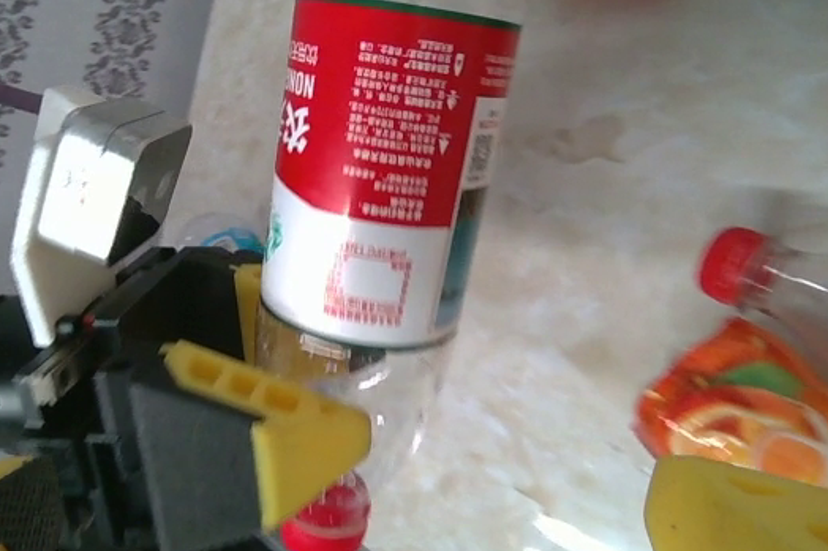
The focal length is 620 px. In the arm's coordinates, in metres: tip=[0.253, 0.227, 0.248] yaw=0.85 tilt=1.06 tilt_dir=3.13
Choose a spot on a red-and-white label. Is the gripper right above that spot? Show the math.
Red-and-white label: at (397, 87)
Spot straight below the gripper: (751, 453)
Gap right in the image ≈ -0.019 m
Gap up in the image ≈ 0.088 m
Image right, in the arm's axes = (cos(yaw), sin(yaw)) = (cos(0.85), sin(0.85)) = (0.660, 0.751)
Image up, in the arm's axes = (-sin(yaw), cos(yaw)) = (-0.751, 0.660)
Move = gap right × image right + gap up × image up = -0.019 × (0.660, 0.751) + 0.088 × (-0.751, 0.660) = (-0.079, 0.044) m
Goal = tip + move = (0.253, 0.227) + (-0.079, 0.044) = (0.174, 0.271) m
Distance to move = √((-0.079)² + 0.044²) = 0.090 m
Lined up (within 0.02 m)? 0.090 ≥ 0.02, so no
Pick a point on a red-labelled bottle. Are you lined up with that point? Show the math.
Red-labelled bottle: at (803, 289)
Spot straight below the gripper: (751, 453)
Gap right in the image ≈ 0.019 m
Gap up in the image ≈ 0.056 m
Image right, in the arm's axes = (cos(yaw), sin(yaw)) = (cos(0.85), sin(0.85)) = (0.660, 0.751)
Image up, in the arm's axes = (-sin(yaw), cos(yaw)) = (-0.751, 0.660)
Move = gap right × image right + gap up × image up = 0.019 × (0.660, 0.751) + 0.056 × (-0.751, 0.660) = (-0.030, 0.051) m
Goal = tip + move = (0.253, 0.227) + (-0.030, 0.051) = (0.223, 0.278) m
Distance to move = √((-0.030)² + 0.051²) = 0.059 m
Lined up (within 0.02 m)? 0.059 ≥ 0.02, so no
